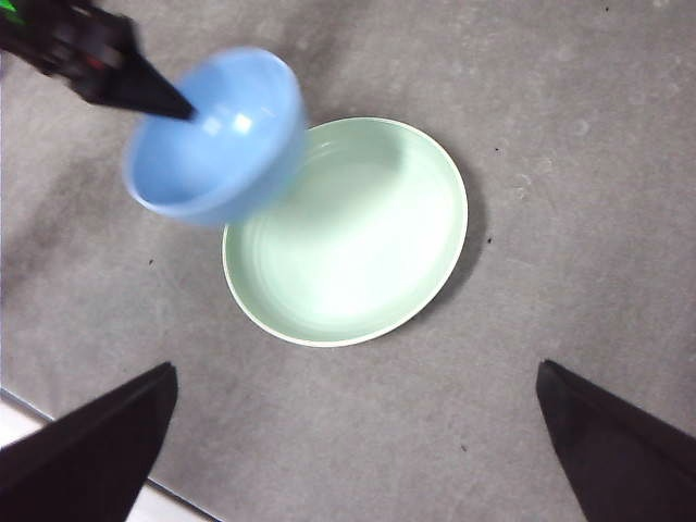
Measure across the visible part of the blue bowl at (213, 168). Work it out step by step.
True span ≈ 13.3 cm
Edge pixels: (157, 212), (292, 73)
Span in pixels = √((292 - 157)² + (212 - 73)²) = 194 px
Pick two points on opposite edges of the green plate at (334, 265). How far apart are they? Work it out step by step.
True span ≈ 19.5 cm
Edge pixels: (270, 332), (434, 140)
Span in pixels = √((434 - 270)² + (332 - 140)²) = 253 px
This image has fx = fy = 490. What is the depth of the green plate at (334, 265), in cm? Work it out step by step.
Depth = focal length × true span / span in pixels = 490 × 19.5 / 253 = 37.8 cm
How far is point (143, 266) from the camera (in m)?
0.452
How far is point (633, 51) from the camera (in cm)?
40.1
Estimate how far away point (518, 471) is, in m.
0.303
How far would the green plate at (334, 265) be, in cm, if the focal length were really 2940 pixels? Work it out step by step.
Depth = focal length × true span / span in pixels = 2940 × 19.5 / 253 = 226.6 cm
